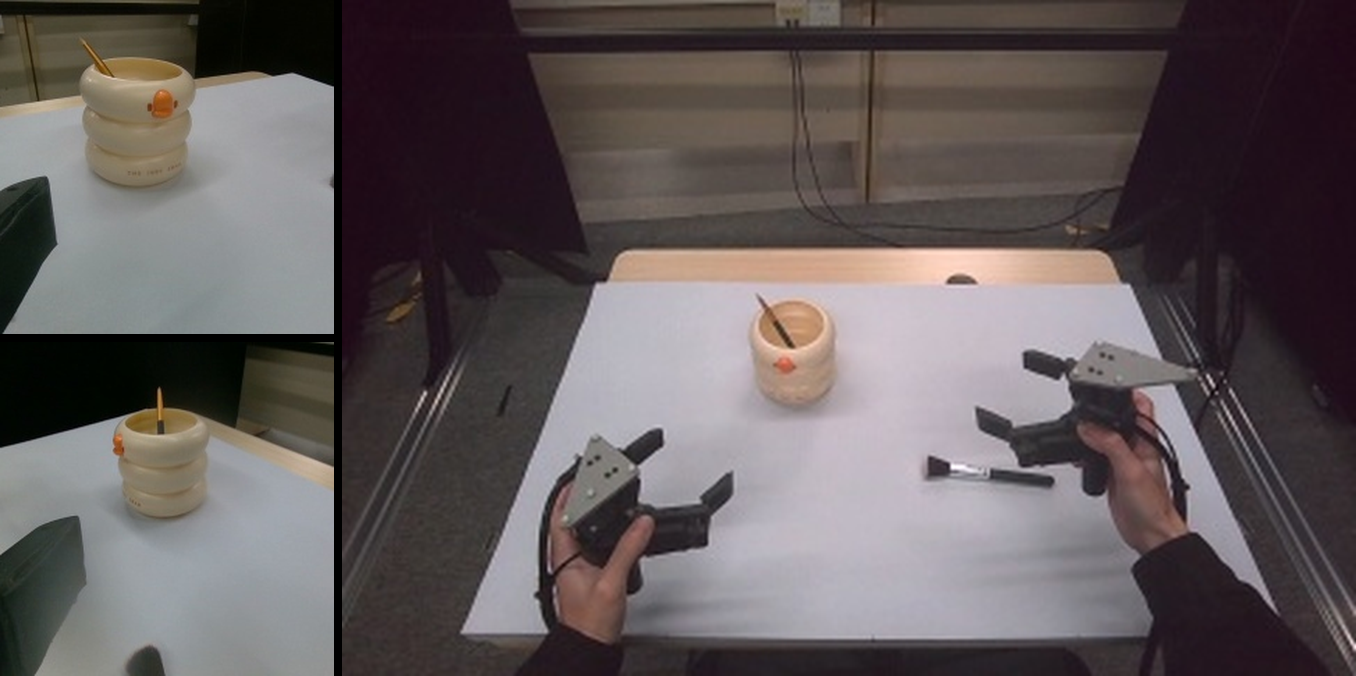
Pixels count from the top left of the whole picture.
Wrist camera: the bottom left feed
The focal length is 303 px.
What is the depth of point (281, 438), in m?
1.615
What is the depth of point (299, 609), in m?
0.248
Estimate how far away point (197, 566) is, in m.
0.287
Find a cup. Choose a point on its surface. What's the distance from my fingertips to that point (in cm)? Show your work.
Where the fingertips would meet: at (218, 526), depth ≈ 11.2 cm
Cup: at (161, 462), depth ≈ 29.9 cm
Ahead = object depth - fingertip depth = 29.9 - 11.2 = 18.7 cm
Right of the fingertips ≈ -4.1 cm
Down from the fingertips ≈ -5.2 cm
Straight-line distance = √(ahead² + right² + down²) = √(18.7² + (-4.1)² + (-5.2)²) = 19.8 cm
